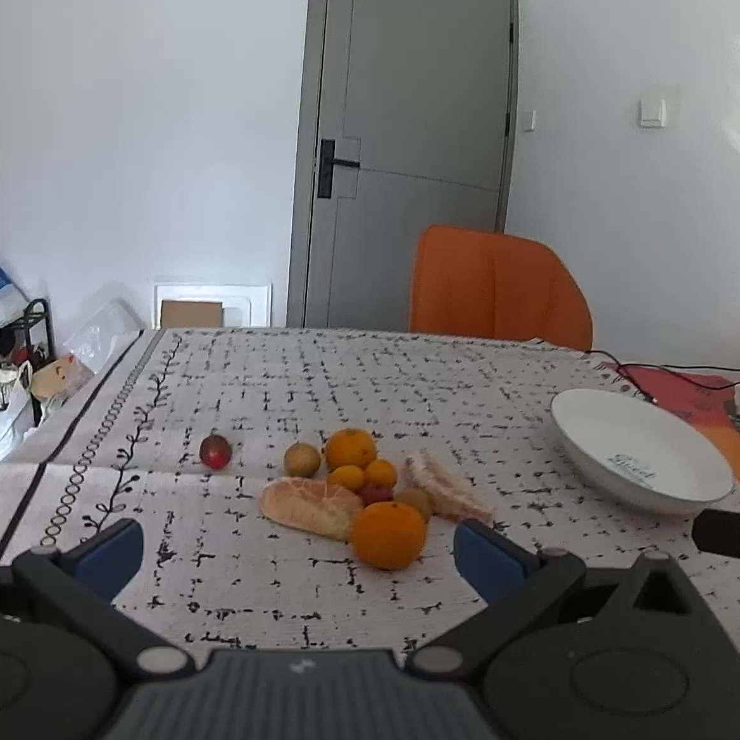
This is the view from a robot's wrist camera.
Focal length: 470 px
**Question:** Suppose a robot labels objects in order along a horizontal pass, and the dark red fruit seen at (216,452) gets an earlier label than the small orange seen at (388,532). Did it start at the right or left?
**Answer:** left

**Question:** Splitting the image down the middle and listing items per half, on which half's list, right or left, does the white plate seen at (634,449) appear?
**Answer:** right

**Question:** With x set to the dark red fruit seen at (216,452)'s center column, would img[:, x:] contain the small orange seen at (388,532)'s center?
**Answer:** yes

